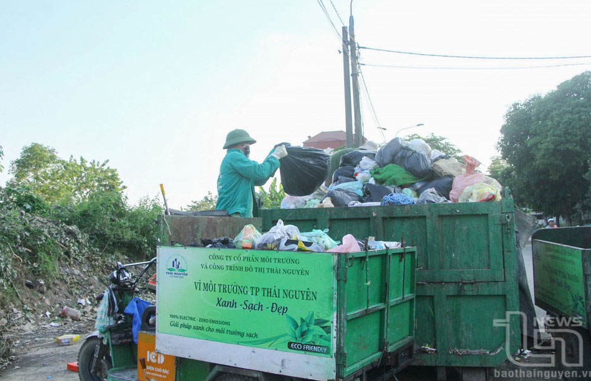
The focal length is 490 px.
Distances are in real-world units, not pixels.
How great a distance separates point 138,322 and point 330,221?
6.85 ft

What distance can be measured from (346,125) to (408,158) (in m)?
7.52

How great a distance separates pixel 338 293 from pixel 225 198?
2452 millimetres

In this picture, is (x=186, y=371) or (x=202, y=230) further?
(x=202, y=230)

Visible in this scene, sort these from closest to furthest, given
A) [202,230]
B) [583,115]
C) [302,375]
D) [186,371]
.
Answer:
[302,375]
[186,371]
[202,230]
[583,115]

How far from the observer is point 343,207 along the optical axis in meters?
4.88

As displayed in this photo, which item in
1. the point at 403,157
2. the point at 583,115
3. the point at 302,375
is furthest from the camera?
the point at 583,115

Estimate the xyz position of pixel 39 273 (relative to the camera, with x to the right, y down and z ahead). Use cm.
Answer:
(-460, 150, 875)

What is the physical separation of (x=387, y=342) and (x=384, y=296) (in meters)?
0.32

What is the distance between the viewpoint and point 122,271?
4.94 metres

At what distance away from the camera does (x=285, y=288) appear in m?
3.04

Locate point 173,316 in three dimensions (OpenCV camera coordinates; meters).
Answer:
(-0.90, 0.92, 3.58)

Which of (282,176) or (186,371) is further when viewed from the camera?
(282,176)

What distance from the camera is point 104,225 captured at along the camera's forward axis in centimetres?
1113

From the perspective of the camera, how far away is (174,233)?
13.4ft

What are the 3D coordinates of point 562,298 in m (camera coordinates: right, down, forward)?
(2.71, 1.09, 4.98)

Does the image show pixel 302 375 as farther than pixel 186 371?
No

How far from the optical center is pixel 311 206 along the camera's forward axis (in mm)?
5780

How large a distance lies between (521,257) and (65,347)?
6.13m

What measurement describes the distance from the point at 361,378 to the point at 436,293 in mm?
1554

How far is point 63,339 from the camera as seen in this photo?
705 centimetres

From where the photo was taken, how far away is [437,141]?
43.5 m

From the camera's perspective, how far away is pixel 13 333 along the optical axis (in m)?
7.34
